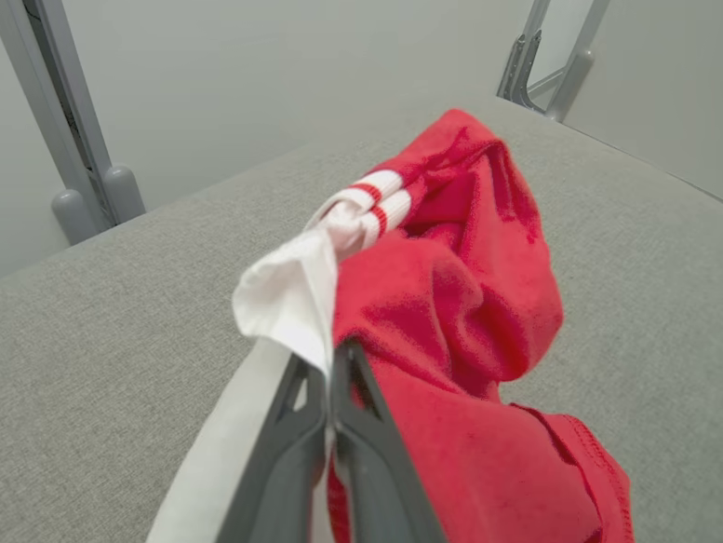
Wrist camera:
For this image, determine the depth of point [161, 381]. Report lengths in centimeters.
24.5
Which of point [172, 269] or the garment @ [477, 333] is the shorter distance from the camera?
garment @ [477, 333]
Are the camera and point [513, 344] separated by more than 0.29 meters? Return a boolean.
False
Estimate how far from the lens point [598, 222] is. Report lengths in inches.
15.8
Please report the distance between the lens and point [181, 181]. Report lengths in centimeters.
67.2
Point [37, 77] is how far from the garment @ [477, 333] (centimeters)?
53.6
